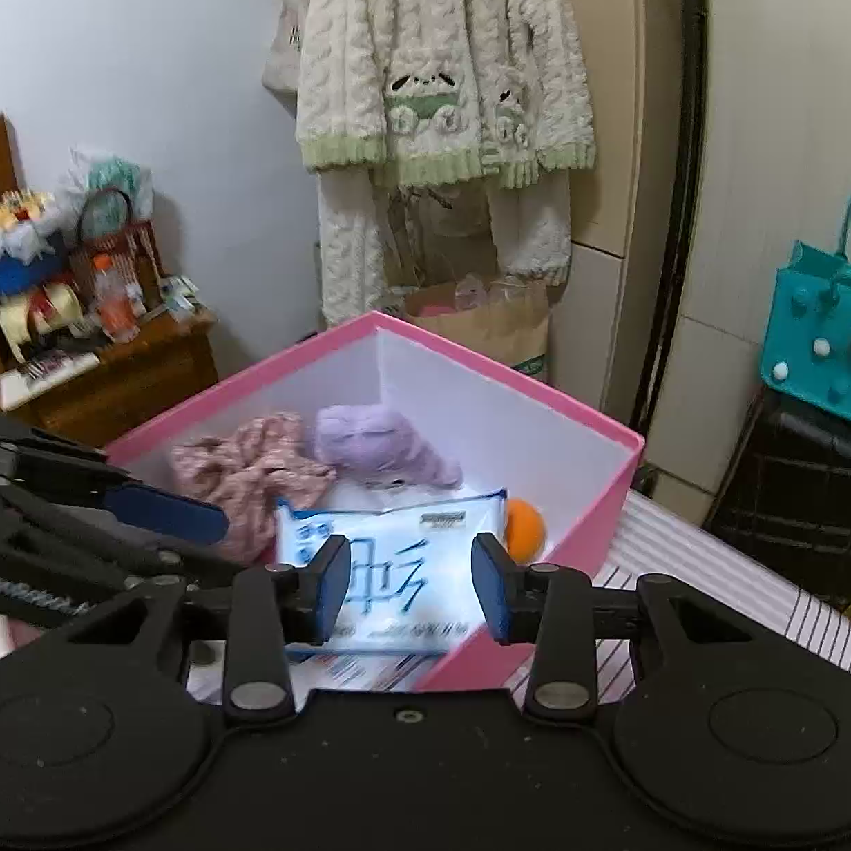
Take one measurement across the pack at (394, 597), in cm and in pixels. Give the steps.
Physical span ≈ 7.1 cm
Endpoints: (390, 509), (398, 654)
Span in the image = √((398 - 390)² + (654 - 509)²) = 145 px
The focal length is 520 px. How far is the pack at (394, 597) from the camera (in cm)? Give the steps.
Distance = focal length · physical span / span in the image = 520 · 7.1 / 145 = 25.5 cm
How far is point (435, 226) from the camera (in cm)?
126.1
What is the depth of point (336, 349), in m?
0.331
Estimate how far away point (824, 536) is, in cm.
60.5
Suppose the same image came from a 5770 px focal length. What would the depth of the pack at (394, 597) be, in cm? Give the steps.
Distance = focal length · physical span / span in the image = 5770 · 7.1 / 145 = 282.5 cm
